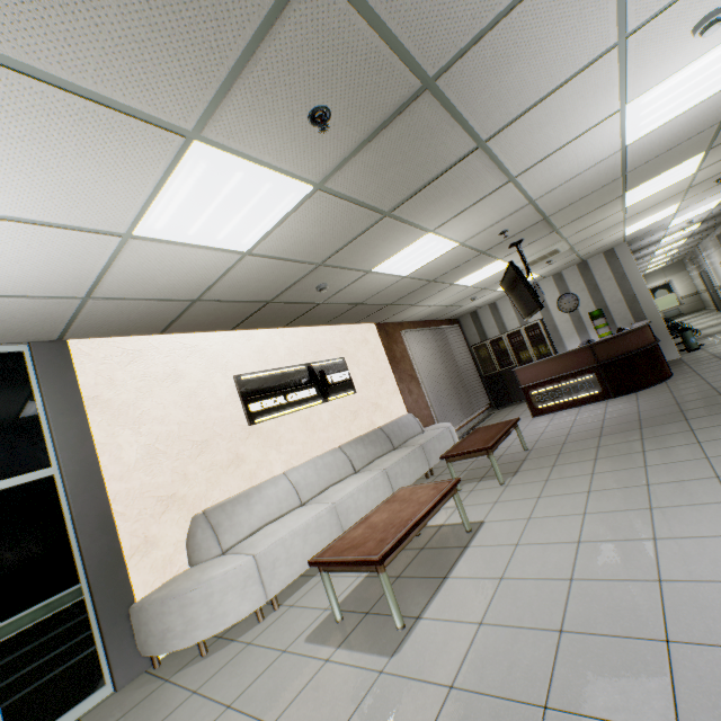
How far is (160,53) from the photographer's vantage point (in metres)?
1.53

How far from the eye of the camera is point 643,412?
5.66 m

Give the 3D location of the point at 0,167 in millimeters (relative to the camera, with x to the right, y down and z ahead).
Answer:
(-1754, -942, 1757)

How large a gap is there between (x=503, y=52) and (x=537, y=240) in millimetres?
4877

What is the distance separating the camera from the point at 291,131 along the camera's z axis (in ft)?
7.10

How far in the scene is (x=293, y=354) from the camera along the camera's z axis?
6.14 meters

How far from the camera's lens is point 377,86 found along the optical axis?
2.07 m

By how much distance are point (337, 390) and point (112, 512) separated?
377cm

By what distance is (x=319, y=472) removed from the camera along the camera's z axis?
5.34 metres

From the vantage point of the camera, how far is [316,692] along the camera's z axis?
2303 mm

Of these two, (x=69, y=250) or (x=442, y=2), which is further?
(x=69, y=250)

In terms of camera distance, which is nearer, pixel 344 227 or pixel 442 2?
pixel 442 2

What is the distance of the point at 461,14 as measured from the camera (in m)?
1.83

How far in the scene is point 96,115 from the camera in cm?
168

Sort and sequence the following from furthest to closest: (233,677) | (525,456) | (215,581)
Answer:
(525,456) → (215,581) → (233,677)

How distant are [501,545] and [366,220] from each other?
3.29 m

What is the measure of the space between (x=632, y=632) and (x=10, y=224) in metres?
4.15

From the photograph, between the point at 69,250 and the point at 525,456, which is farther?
the point at 525,456

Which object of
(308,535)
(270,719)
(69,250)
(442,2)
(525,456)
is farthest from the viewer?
(525,456)

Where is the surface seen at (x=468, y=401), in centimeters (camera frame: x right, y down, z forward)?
(312, 119, 1046)

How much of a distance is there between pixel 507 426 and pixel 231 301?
14.5ft

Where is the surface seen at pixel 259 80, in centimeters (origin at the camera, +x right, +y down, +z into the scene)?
(-50, -139, 179)

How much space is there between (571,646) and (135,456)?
409cm
